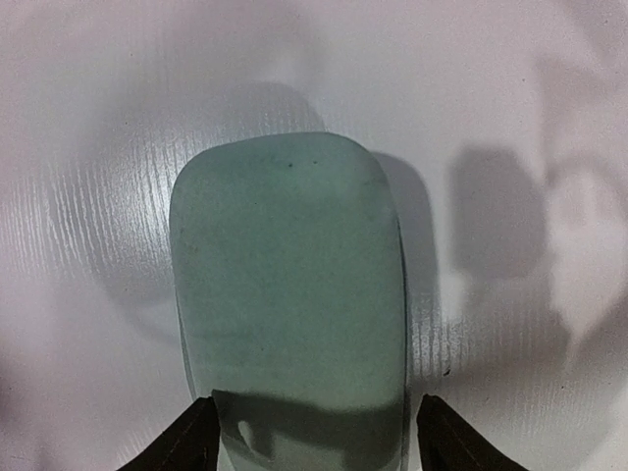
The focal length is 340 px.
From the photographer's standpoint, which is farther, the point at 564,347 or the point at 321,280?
the point at 564,347

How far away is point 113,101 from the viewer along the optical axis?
0.131 metres

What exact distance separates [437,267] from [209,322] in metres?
0.095

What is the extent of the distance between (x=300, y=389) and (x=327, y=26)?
13.6cm

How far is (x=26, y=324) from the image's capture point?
148mm

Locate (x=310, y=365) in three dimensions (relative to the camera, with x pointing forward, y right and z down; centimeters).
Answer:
(8.5, 0.1, 3.4)

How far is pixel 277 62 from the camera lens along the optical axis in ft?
0.416

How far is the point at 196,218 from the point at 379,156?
78 mm

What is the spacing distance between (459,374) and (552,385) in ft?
0.219

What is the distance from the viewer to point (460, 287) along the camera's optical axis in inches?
5.35

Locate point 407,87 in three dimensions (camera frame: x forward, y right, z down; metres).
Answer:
(0.126, 0.042, -0.062)

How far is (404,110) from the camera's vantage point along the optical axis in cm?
12.8

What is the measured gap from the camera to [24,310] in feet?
0.481

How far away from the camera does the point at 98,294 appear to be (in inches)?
5.61

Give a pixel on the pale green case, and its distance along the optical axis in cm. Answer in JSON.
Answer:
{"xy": [289, 285], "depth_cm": 8.4}

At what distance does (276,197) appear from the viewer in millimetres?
83

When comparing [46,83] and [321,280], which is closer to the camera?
[321,280]
